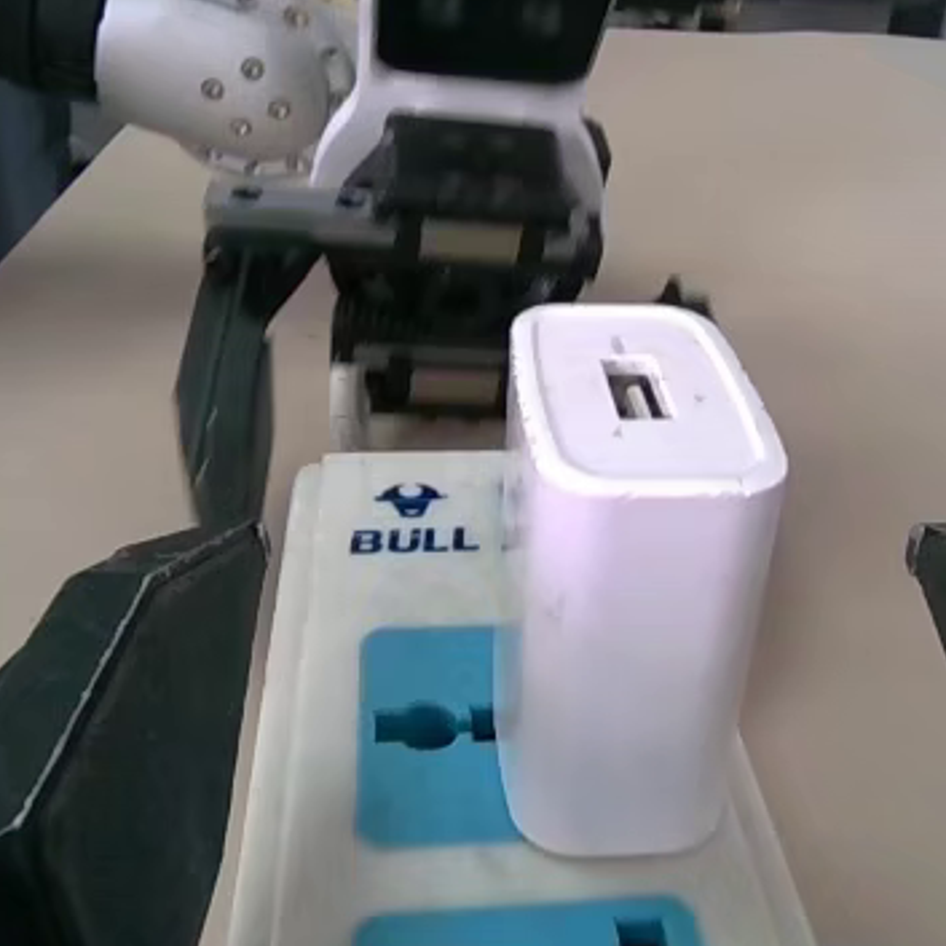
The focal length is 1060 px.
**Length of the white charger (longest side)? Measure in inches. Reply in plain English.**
Best guess, 3.0 inches.

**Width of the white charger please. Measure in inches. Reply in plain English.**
I'd put it at 1.1 inches.

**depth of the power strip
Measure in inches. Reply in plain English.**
Looks like 4.8 inches.

